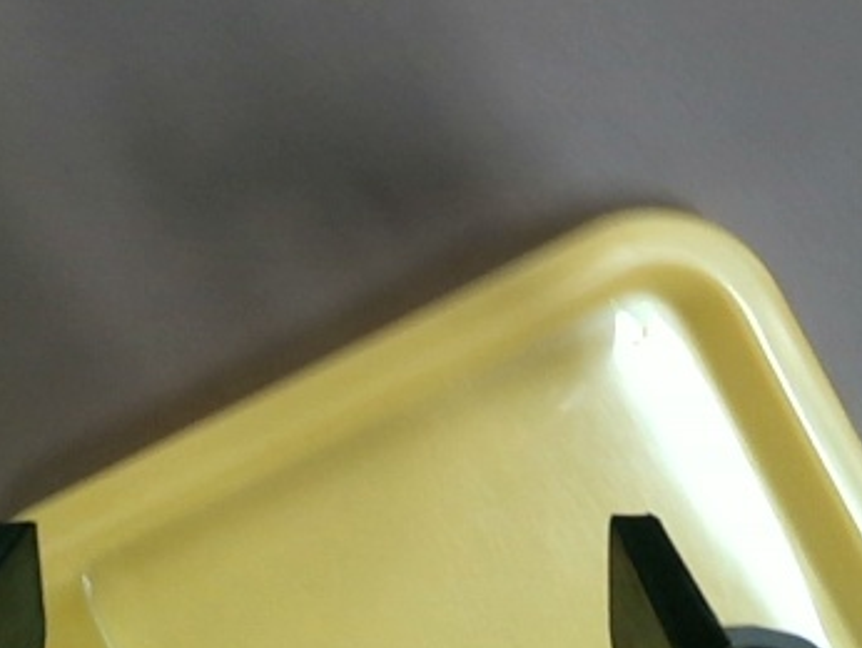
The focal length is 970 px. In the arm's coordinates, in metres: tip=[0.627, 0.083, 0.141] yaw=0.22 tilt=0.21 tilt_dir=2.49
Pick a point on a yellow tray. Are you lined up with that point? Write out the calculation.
Yellow tray: pixel (342, 579)
Going straight down, the gripper lands at: (412, 395)
Offset right in the image ≈ -0.024 m
Offset up in the image ≈ -0.060 m
Image right, in the arm's axes = (cos(yaw), sin(yaw)) = (cos(0.22), sin(0.22)) = (0.976, 0.218)
Image up, in the arm's axes = (-sin(yaw), cos(yaw)) = (-0.218, 0.976)
Move = offset right × image right + offset up × image up = -0.024 × (0.976, 0.218) + (-0.060) × (-0.218, 0.976) = (-0.010, -0.064) m
Goal = tip + move = (0.627, 0.083) + (-0.010, -0.064) = (0.617, 0.019) m
Length of the move = √((-0.010)² + (-0.064)²) = 0.065 m
Lined up (within 0.02 m)? 0.065 ≥ 0.02, so no
